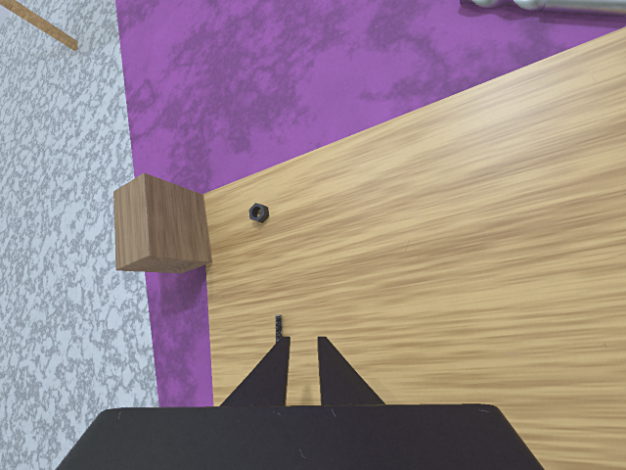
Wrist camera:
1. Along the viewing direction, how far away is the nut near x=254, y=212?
26.1 cm
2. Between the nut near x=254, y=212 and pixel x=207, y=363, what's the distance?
14.8 cm
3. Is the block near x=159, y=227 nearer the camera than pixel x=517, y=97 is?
No
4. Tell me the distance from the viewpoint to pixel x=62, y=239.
200.1 cm
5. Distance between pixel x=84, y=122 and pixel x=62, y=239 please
89.8 cm
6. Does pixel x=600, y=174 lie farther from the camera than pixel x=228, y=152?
No
